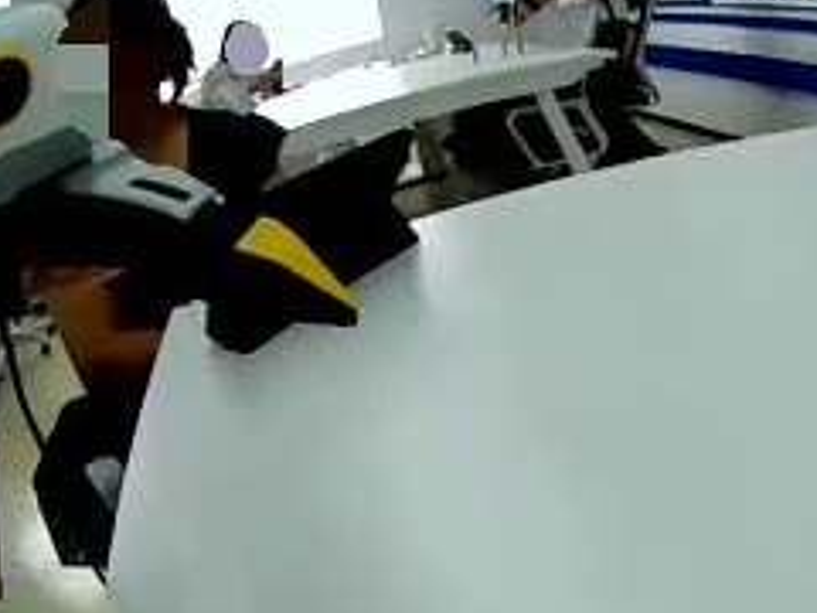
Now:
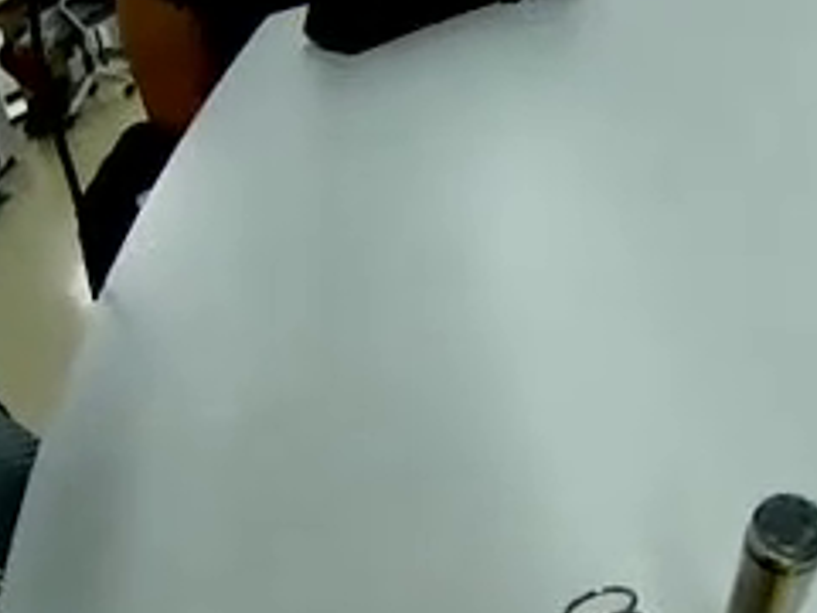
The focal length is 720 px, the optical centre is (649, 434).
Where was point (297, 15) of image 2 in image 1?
[198, 313]
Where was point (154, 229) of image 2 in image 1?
[140, 517]
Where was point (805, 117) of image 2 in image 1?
[585, 349]
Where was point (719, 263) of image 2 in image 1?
[519, 488]
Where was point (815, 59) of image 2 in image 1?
[599, 288]
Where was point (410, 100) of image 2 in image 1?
[303, 391]
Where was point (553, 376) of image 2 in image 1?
[420, 584]
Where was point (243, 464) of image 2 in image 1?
out of view
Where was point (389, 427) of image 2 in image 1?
out of view
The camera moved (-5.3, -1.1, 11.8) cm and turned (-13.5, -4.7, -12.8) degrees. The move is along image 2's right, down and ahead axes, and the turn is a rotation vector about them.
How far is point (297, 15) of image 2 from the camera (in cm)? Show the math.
Same point in image 1: (198, 313)
Lens distortion: too large to triangulate
Depth ≈ 48.1 cm
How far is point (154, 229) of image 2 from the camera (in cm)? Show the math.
Same point in image 1: (140, 517)
Lens distortion: too large to triangulate
Depth ≈ 25.6 cm
